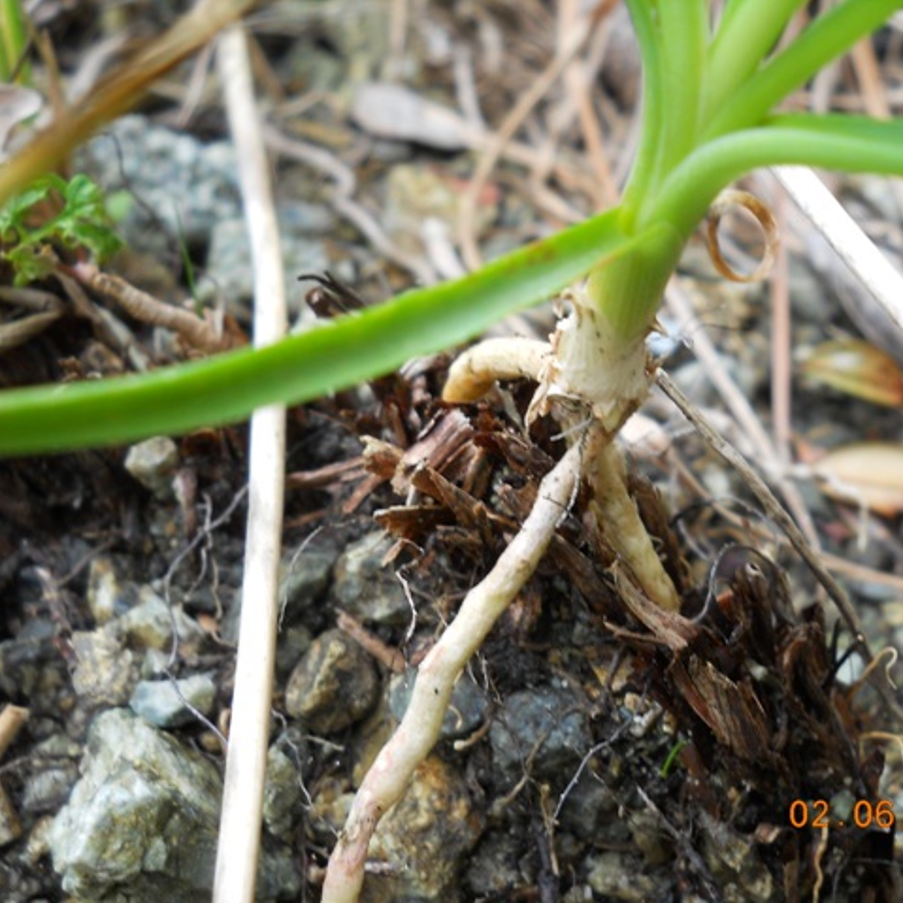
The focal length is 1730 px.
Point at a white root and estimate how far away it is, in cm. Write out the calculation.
Location: (630, 530)
Edge pixels: (598, 457), (666, 609)
Size in pixels = √((666 - 598)² + (609 - 457)²) = 167 px
Real size ≈ 2.1 cm
Distance from the camera = focal length · real size / size in pixels = 1730 · 2.1 / 167 = 21.8 cm
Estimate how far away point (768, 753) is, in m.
0.23
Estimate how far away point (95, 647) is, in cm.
23.4
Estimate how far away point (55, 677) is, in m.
0.23
